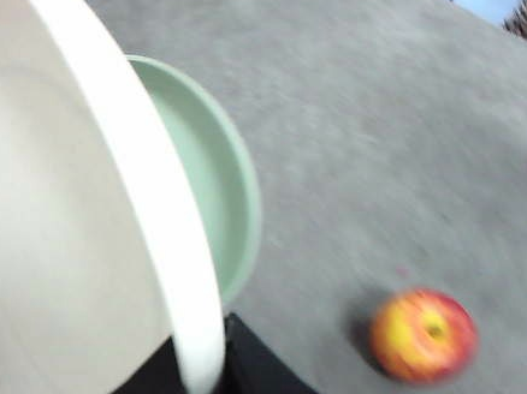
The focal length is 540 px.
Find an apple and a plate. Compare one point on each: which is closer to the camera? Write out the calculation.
Apple: pixel (424, 338), depth ≈ 40.6 cm
Plate: pixel (207, 139), depth ≈ 36.2 cm
Depths: 36.2 < 40.6
Answer: plate
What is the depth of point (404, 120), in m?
0.639
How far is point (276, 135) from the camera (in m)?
0.604
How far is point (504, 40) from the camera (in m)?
0.757
